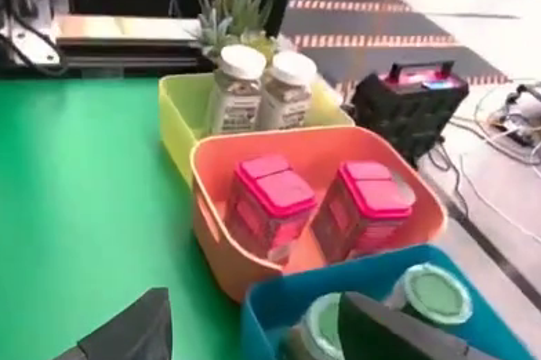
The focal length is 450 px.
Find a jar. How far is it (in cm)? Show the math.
Pixel: (235, 97)
Opposite edges: (213, 87), (259, 95)
Size in the image = √((259 - 213)² + (95 - 87)²) = 47 px
Actual size ≈ 4.9 cm
Distance = focal length × actual size / size in the image = 450 × 4.9 / 47 = 46.9 cm
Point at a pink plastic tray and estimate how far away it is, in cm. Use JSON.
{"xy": [315, 148], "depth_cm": 44.3}
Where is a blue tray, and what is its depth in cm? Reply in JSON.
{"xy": [278, 311], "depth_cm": 34.5}
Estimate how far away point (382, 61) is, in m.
2.96
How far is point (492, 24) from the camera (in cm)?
388.9
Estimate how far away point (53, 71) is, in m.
0.55
